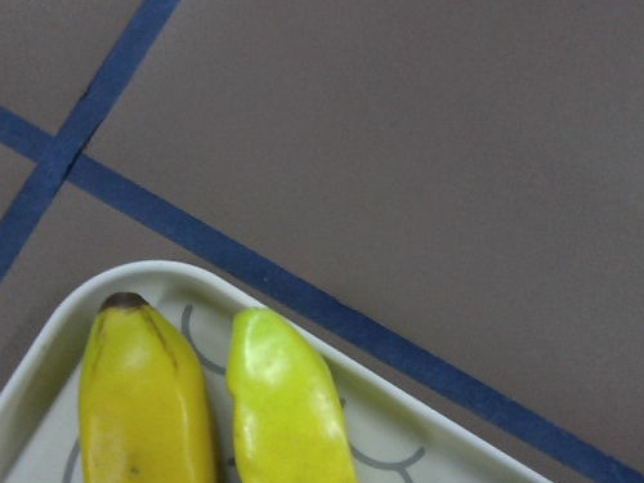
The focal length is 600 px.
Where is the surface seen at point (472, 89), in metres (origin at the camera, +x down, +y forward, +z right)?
(-0.051, 0.204, 0.050)

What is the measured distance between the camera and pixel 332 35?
20.2 centimetres

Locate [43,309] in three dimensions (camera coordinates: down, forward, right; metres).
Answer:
(0.021, 0.180, -0.084)

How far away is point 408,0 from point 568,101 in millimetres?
64

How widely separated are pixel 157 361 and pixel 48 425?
50 mm

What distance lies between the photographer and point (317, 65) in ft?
0.656

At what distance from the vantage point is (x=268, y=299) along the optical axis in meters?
0.187

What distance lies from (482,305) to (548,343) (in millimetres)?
25

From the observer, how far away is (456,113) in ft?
0.663

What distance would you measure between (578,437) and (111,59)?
19.3cm

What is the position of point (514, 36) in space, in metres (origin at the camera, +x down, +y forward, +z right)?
(-0.070, 0.208, 0.066)

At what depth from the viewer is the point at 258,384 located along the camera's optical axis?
0.153 meters

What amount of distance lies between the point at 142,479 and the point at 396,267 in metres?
0.098

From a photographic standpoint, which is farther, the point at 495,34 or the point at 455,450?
the point at 495,34

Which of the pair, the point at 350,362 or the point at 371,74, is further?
the point at 371,74

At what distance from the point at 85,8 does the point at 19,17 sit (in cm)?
2.1

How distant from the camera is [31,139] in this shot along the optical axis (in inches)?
7.37

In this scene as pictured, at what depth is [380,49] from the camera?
0.665 ft

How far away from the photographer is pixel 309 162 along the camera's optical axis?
0.195 metres

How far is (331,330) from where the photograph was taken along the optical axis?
188 millimetres

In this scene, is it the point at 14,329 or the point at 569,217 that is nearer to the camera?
the point at 14,329
